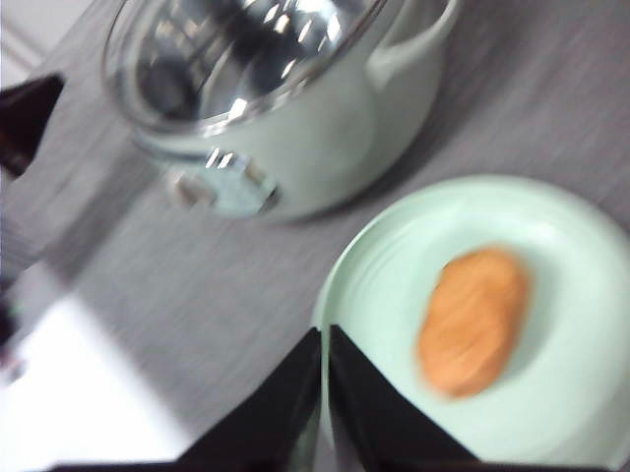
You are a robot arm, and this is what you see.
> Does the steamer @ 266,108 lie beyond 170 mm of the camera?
yes
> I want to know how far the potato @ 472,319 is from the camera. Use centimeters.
24.6 cm
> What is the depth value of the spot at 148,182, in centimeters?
48.8 cm
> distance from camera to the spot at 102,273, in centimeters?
45.2 cm
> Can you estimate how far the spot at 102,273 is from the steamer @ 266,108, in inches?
11.4 in
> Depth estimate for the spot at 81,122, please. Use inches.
23.2 in
